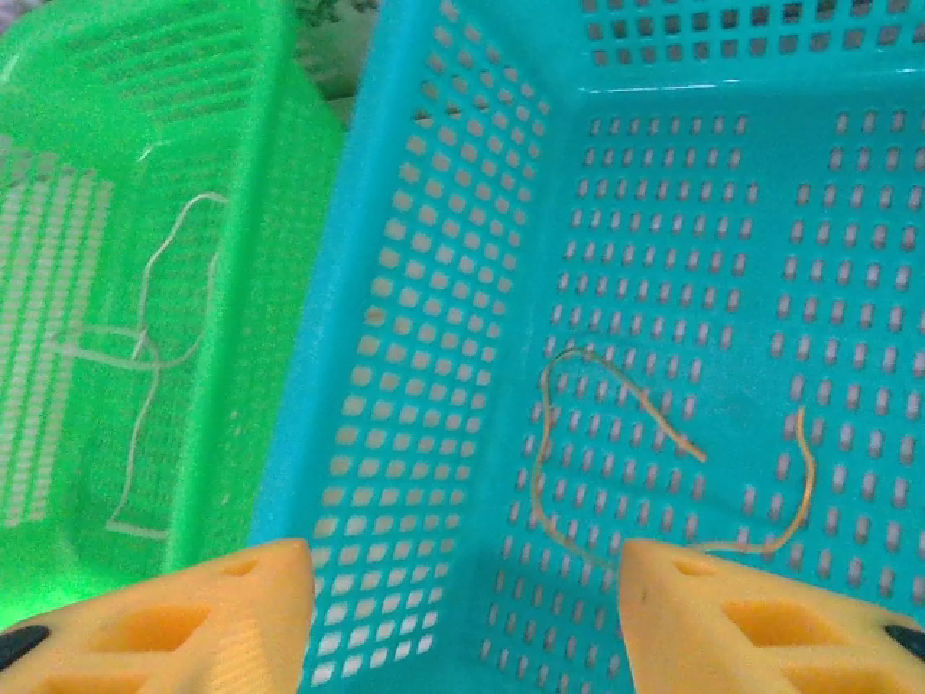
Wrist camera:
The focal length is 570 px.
- Sorting the image centre and the green basket at x=171, y=143 by x ascending, which comes first, the object or the centre?
- the object
- To drag the green basket at x=171, y=143 away from the centre of the photo, which way should it be pulled, right or left?
- left
